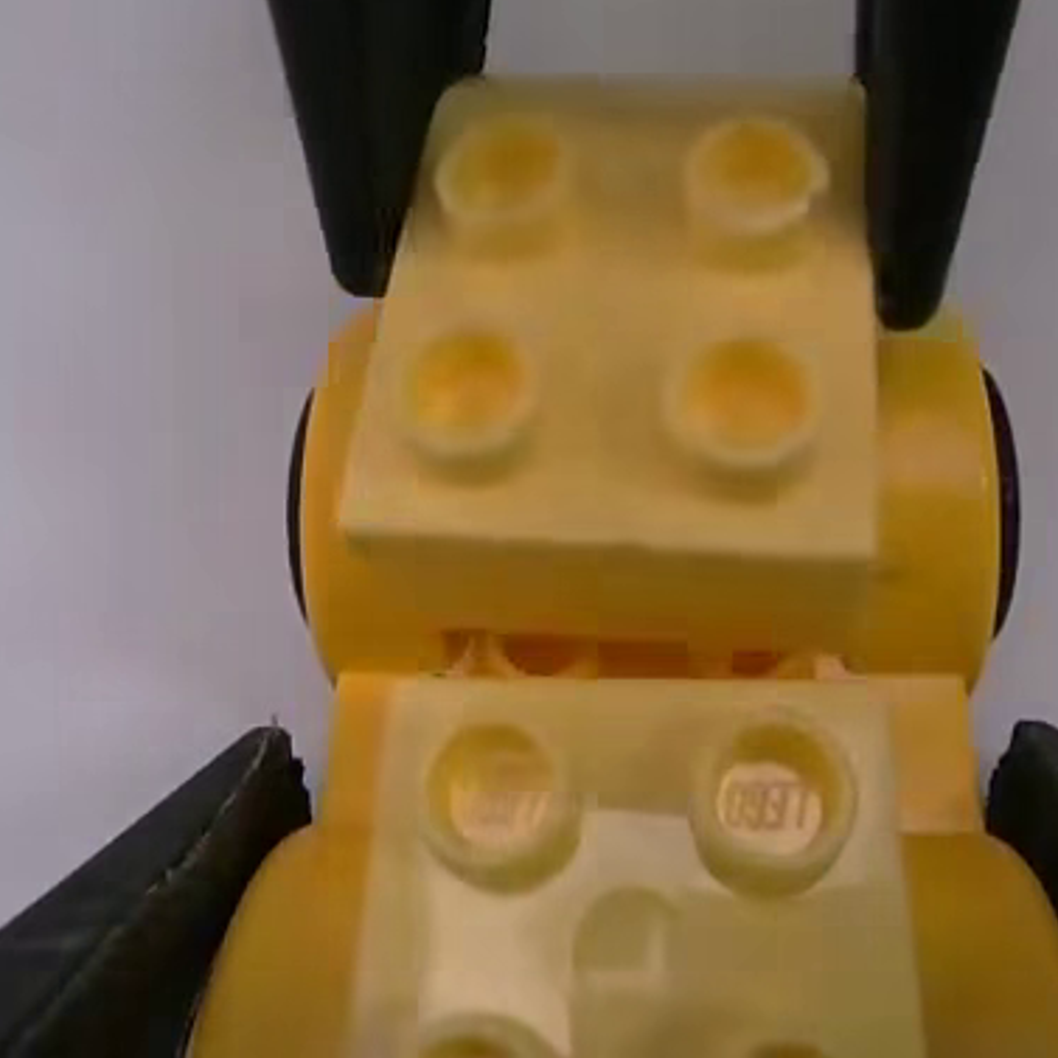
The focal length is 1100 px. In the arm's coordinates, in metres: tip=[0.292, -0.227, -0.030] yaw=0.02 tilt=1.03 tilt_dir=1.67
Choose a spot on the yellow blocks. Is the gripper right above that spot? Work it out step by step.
Yellow blocks: pixel (610, 472)
Spot straight below the gripper: (627, 795)
Offset right in the picture ~ 0.004 m
Offset up in the picture ~ 0.010 m
Picture right, in the arm's axes = (cos(yaw), sin(yaw)) = (cos(0.02), sin(0.02)) = (1.000, 0.020)
Picture up, in the arm's axes = (-sin(yaw), cos(yaw)) = (-0.020, 1.000)
Move = offset right * picture right + offset up * picture up = 0.004 * (1.000, 0.020) + 0.010 * (-0.020, 1.000) = (0.004, 0.010) m
Goal = tip + move = (0.292, -0.227) + (0.004, 0.010) = (0.296, -0.217) m
Length of the move = sqrt(0.004**2 + 0.010**2) = 0.011 m
Lined up (within 0.02 m)? 0.011 < 0.02, so yes
